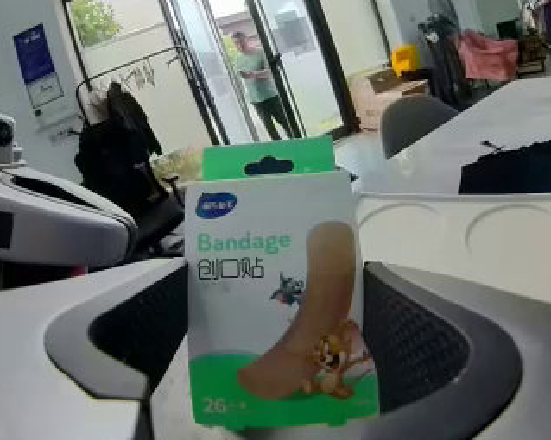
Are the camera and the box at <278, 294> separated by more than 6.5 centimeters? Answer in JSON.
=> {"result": true}
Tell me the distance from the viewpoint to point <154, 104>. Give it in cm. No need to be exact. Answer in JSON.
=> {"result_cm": 203}
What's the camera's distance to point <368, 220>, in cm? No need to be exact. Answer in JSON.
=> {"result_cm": 27}
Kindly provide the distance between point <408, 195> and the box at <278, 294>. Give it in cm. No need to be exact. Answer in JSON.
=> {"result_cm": 21}
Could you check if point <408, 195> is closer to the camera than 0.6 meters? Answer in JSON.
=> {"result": true}
